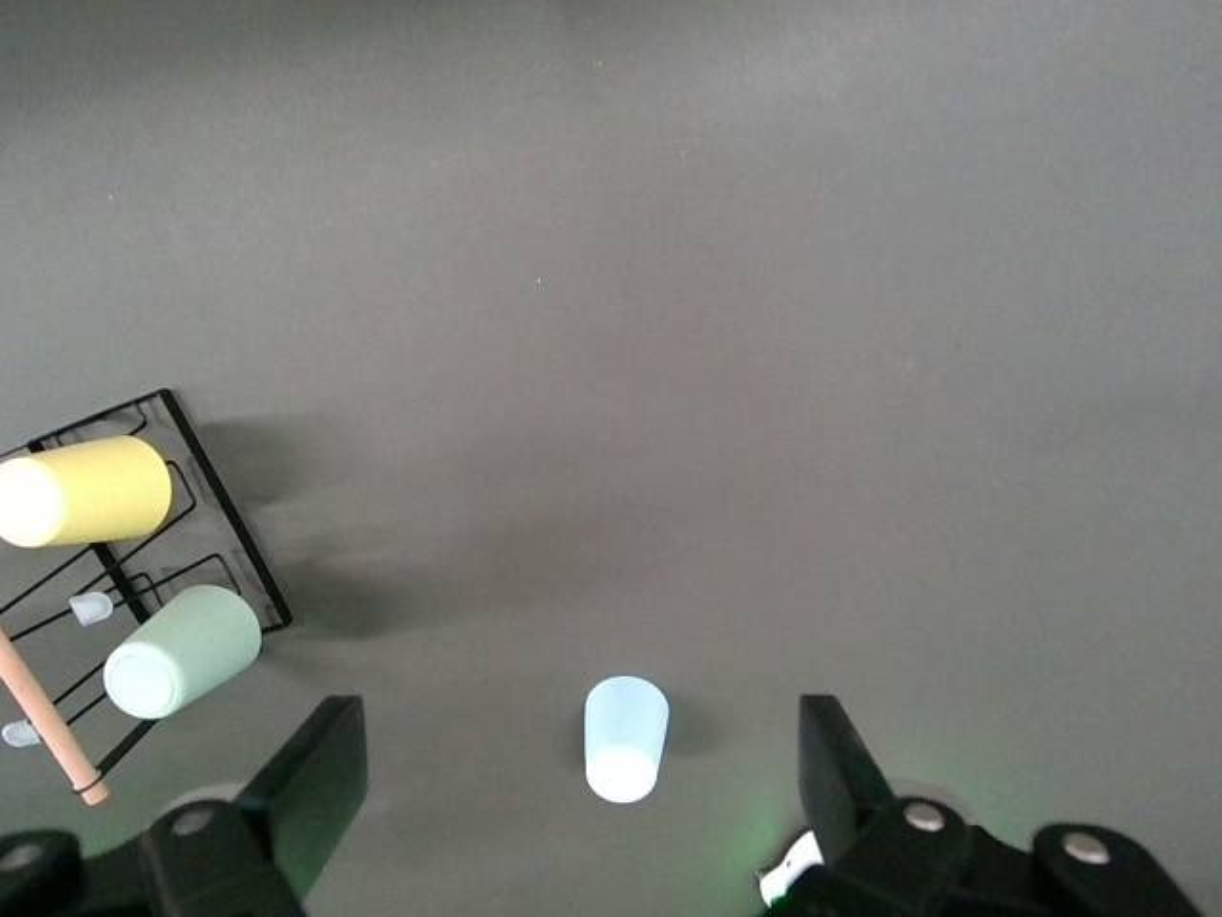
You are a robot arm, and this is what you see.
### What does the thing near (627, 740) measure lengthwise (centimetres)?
10.7

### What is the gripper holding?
Nothing

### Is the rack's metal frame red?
No, it's black.

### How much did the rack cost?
Can't tell from the photo.

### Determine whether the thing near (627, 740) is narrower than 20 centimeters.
Yes.

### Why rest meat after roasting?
Resting helps the meat keep more of its juices when it's cut.

